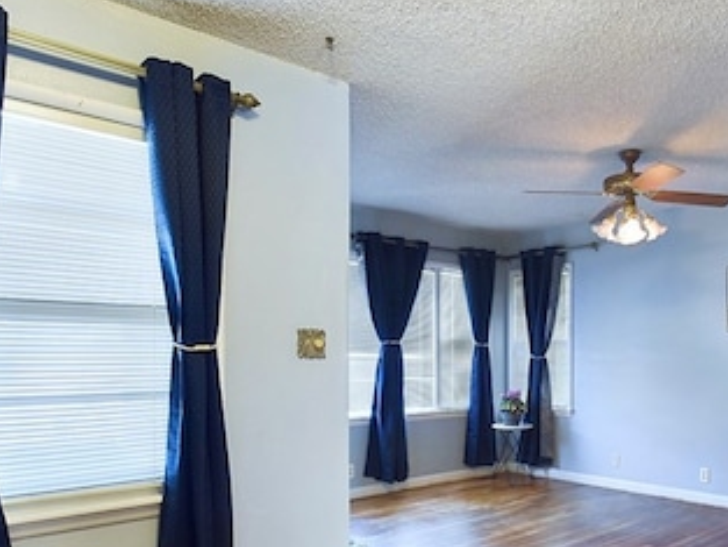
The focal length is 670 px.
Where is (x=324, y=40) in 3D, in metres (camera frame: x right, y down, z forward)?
(-0.13, -0.96, 2.97)

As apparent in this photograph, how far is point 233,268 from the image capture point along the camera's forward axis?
299 cm

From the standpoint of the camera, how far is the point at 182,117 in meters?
2.86

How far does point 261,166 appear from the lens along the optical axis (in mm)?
3105

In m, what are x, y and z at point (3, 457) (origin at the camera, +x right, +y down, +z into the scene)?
(-1.18, 0.64, 2.55)

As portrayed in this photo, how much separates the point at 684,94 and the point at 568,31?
0.88 m

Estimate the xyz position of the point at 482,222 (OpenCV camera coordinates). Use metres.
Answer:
(1.20, -0.50, 6.51)

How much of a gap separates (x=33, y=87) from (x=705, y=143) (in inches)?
132

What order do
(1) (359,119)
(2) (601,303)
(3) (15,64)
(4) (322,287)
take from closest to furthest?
(3) (15,64), (4) (322,287), (1) (359,119), (2) (601,303)

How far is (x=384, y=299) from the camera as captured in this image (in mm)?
6064

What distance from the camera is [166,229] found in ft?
9.16

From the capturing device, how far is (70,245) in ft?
9.02

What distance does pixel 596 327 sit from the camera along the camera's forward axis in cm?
607

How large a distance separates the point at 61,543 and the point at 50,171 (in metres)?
1.33

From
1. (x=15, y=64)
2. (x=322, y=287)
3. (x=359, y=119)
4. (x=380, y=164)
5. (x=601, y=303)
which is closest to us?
(x=15, y=64)

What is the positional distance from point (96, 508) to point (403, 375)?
379 cm

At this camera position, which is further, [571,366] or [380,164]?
[571,366]

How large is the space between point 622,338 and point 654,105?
10.1 ft

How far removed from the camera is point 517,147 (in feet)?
13.5

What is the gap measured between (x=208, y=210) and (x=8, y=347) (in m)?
0.83

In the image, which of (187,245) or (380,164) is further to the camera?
(380,164)

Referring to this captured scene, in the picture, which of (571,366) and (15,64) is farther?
(571,366)

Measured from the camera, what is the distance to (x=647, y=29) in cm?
254
